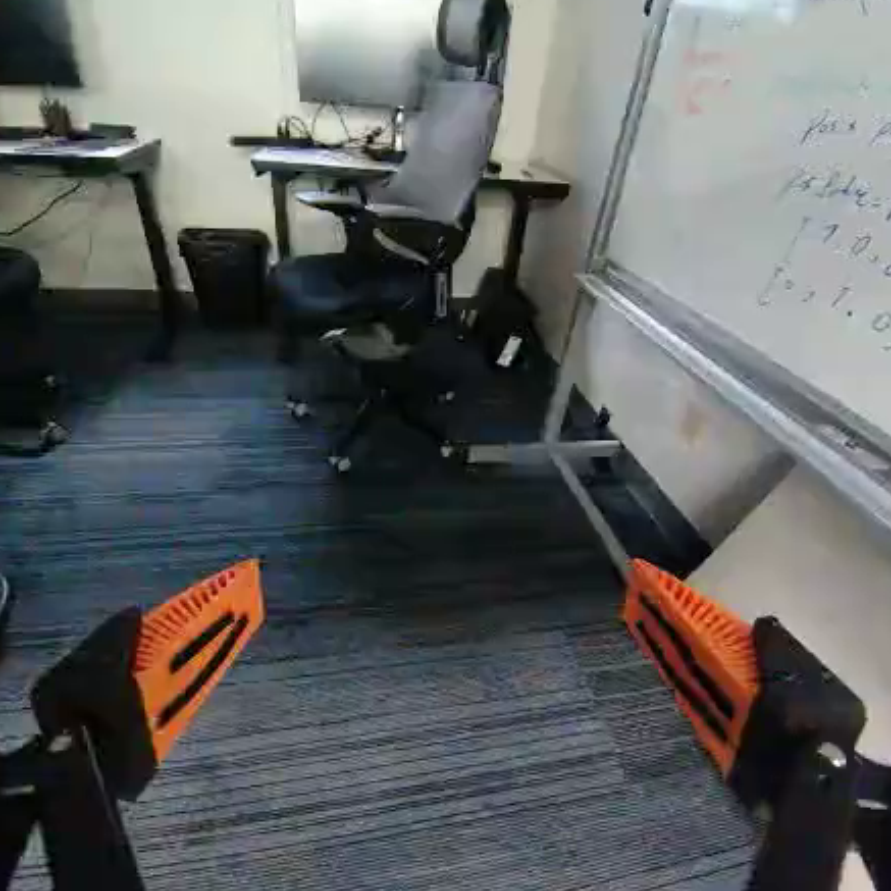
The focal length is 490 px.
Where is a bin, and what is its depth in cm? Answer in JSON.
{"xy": [227, 276], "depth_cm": 228.1}
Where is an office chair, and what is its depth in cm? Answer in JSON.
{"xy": [414, 178], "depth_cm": 140.9}
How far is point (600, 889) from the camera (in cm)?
82.0
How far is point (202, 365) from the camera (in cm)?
211.1
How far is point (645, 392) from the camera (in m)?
1.570
